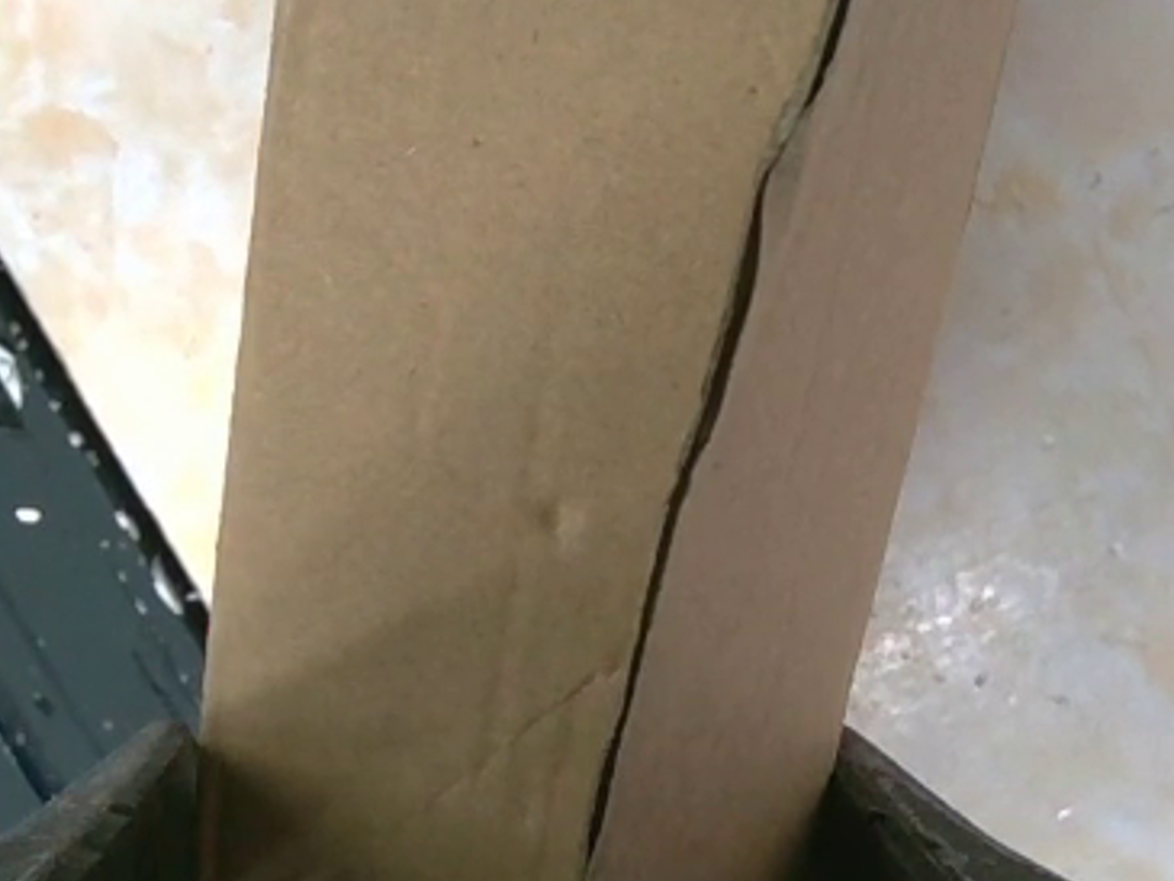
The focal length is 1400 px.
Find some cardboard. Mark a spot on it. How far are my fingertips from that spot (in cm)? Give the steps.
Where the fingertips would meet: at (510, 757), depth ≈ 14.9 cm
Cardboard: at (635, 56), depth ≈ 11.0 cm
Forward = object depth - fingertip depth = 11.0 - 14.9 = -3.9 cm
Right of the fingertips ≈ 1.1 cm
Down from the fingertips ≈ -6.1 cm
Distance = sqrt(forward^2 + right^2 + down^2) = sqrt((-3.9)^2 + 1.1^2 + (-6.1)^2) = 7.3 cm
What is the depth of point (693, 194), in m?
0.111
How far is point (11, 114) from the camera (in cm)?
32.2
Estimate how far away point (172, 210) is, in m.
0.321
